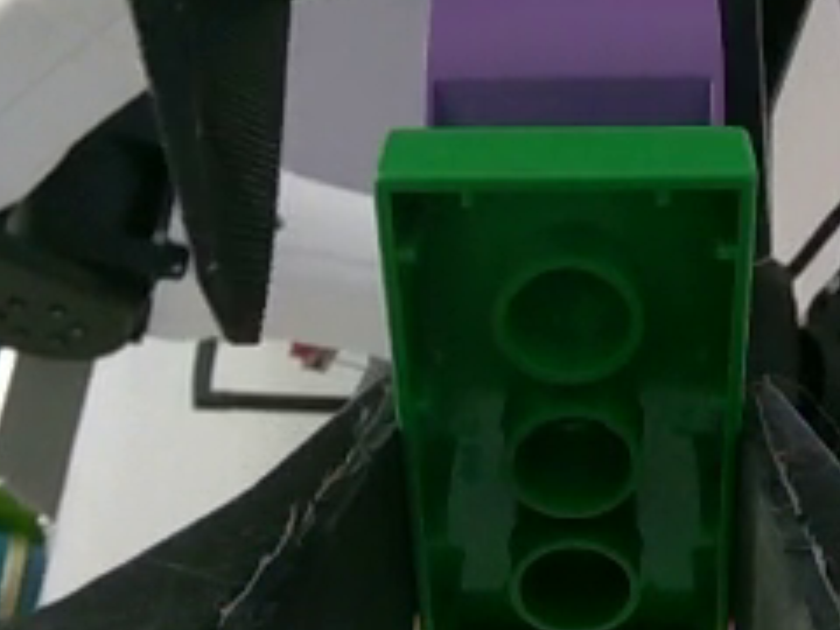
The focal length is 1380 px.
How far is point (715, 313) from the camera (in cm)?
12.3
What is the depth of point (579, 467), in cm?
13.2
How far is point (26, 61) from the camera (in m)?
0.391
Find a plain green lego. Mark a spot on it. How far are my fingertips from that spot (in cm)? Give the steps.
Where the fingertips would meet: pixel (580, 402), depth ≈ 14.9 cm
Plain green lego: pixel (568, 264), depth ≈ 11.7 cm
Forward = object depth − fingertip depth = 11.7 − 14.9 = -3.2 cm
Right of the fingertips ≈ 0.0 cm
Down from the fingertips ≈ -1.6 cm
Straight-line distance = √(forward² + right² + down²) = √((-3.2)² + 0.0² + (-1.6)²) = 3.6 cm
